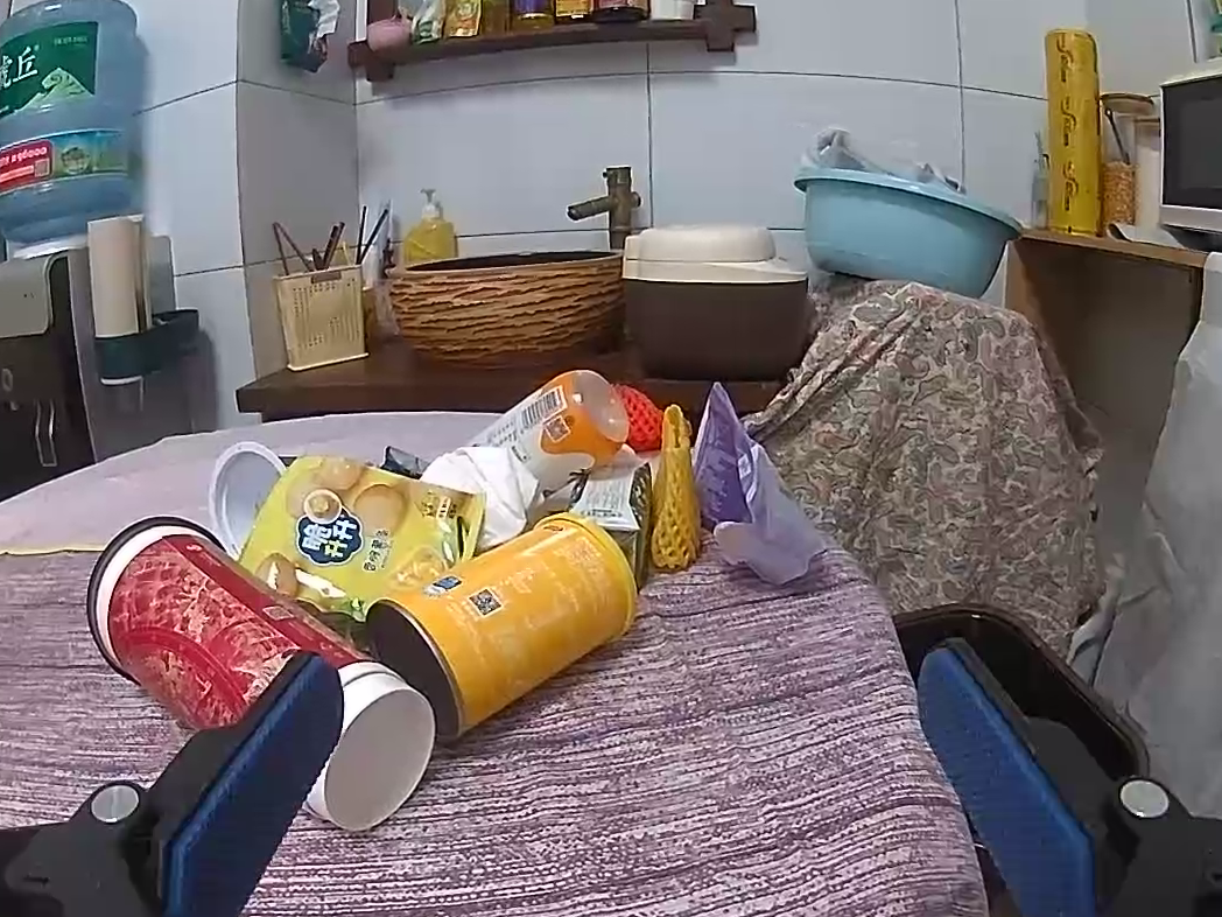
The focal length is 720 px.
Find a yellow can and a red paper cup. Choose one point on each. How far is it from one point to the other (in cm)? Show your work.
Yellow can: at (513, 622), depth ≈ 28.9 cm
Red paper cup: at (222, 634), depth ≈ 23.8 cm
Offset in the image plane ≈ 11.0 cm
Depth offset = 28.9 − 23.8 = 5.1 cm
Total distance = √(offset in the image plane² + depth offset²) = √(11.0² + 5.1²) = 12.1 cm
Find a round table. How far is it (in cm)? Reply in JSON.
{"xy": [571, 890], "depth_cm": 21.2}
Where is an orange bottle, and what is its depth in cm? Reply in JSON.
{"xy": [566, 418], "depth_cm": 42.2}
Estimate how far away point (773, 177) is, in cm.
123.2
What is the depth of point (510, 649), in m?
0.283
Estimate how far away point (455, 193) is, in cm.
129.7
